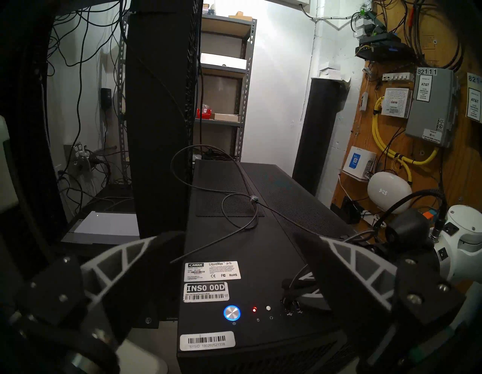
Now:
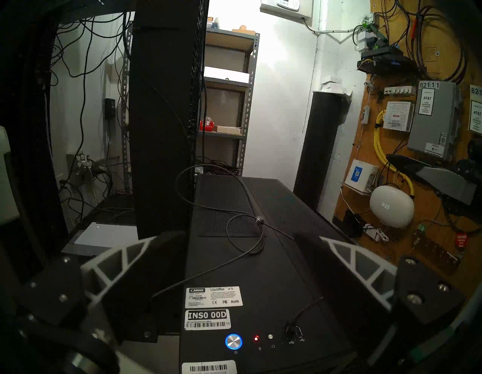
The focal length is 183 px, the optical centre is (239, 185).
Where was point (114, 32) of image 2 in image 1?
[110, 21]
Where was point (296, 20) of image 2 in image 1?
[294, 7]
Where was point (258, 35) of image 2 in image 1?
[255, 21]
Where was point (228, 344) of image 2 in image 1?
[227, 315]
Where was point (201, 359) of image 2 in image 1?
[199, 331]
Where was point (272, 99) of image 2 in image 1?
[270, 85]
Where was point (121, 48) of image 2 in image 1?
[116, 36]
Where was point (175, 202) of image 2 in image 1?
[173, 185]
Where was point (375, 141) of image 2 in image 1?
[374, 128]
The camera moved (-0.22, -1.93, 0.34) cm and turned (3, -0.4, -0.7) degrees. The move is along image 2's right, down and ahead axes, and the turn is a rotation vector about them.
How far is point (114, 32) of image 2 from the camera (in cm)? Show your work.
Same point in image 1: (110, 21)
Lens distortion: too large to triangulate
Depth by eye ≈ 121.2 cm
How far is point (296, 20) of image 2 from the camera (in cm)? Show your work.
Same point in image 1: (294, 7)
Lens distortion: too large to triangulate
Depth by eye ≈ 142.5 cm
